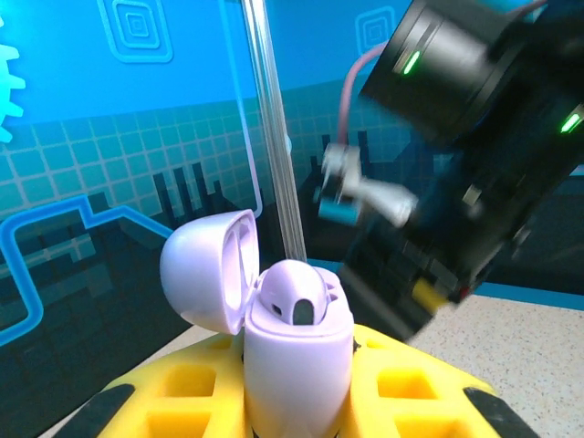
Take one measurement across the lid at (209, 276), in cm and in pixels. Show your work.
Actual size: about 2.4 cm
Endpoints: (209, 216), (209, 329)
Size in the image = 329 - 216 = 113 px
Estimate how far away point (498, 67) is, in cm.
16.7
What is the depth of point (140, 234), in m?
0.595
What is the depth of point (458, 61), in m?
0.167
